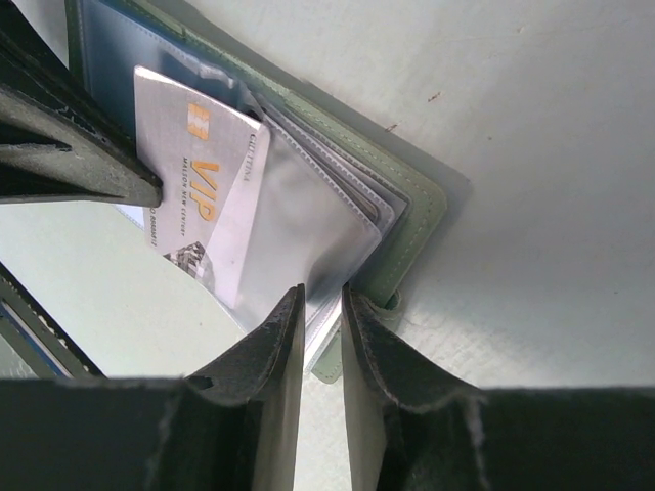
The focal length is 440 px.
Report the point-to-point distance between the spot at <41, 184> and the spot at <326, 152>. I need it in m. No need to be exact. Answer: 0.12 m.
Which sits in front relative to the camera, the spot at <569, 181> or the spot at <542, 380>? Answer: The spot at <569, 181>.
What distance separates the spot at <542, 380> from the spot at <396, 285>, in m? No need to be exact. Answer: 0.05 m.
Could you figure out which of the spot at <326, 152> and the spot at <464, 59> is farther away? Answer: The spot at <326, 152>.
